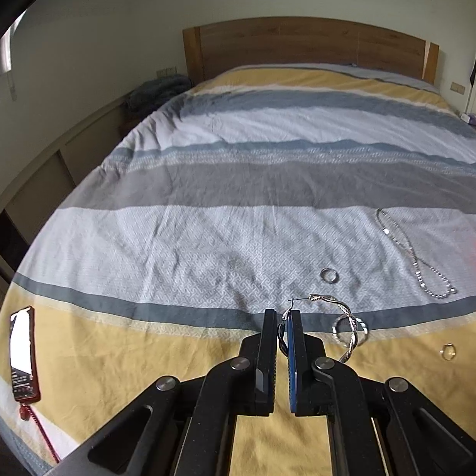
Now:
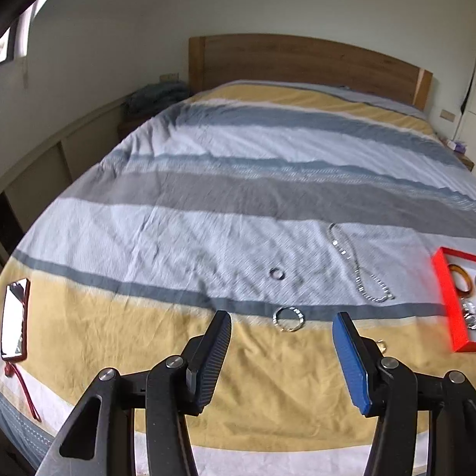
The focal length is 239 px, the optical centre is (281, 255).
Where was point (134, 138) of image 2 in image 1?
[136, 134]
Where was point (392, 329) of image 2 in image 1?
[461, 328]
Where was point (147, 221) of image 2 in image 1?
[160, 224]
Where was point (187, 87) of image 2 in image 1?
[186, 79]
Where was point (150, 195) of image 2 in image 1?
[160, 193]
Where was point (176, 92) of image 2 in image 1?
[176, 86]
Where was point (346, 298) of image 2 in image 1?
[409, 299]
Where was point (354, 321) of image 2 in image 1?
[422, 324]
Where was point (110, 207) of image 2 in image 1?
[116, 212]
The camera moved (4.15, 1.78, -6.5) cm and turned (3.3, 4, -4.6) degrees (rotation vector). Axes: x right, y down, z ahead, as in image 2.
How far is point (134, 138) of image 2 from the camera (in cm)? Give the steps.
In image 1: (136, 134)
Lens distortion: too large to triangulate
Estimated depth ≈ 63.6 cm
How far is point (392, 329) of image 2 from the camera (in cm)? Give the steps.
In image 1: (461, 328)
Lens distortion: too large to triangulate
Estimated depth ≈ 29.9 cm
